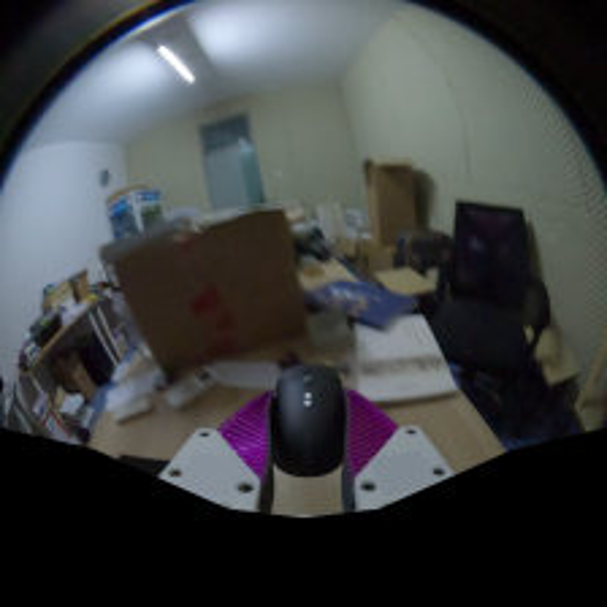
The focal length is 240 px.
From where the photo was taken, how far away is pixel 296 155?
3.067 m

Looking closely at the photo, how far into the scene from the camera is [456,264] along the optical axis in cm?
103.1

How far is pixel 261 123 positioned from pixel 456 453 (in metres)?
4.005

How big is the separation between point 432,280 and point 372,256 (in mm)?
855

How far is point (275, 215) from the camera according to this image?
0.452 metres

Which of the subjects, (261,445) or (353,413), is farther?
(353,413)

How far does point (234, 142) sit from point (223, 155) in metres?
0.272

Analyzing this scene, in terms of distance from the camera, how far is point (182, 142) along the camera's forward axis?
275.5 centimetres

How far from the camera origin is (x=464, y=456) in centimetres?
21.1

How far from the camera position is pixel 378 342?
0.466 metres

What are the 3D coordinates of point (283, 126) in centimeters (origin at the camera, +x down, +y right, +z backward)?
(-268.6, -31.5, -284.6)

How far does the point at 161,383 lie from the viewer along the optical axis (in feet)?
1.536

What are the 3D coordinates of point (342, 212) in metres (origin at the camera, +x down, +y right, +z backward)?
(-1.337, 0.576, -3.315)

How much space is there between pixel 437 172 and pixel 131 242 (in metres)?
2.013

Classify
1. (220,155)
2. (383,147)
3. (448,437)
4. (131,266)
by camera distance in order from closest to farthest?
(448,437)
(131,266)
(383,147)
(220,155)

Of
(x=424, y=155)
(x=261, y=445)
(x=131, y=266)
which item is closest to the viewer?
(x=261, y=445)

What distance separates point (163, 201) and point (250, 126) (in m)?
1.837

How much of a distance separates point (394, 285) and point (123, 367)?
253.2cm

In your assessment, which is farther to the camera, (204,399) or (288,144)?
(288,144)

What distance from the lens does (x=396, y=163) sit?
1.556m

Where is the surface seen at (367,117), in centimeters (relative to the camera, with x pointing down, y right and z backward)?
(-238.9, 81.7, -226.7)

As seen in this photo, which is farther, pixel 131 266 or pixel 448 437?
pixel 131 266

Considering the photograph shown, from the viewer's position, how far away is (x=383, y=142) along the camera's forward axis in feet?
7.019
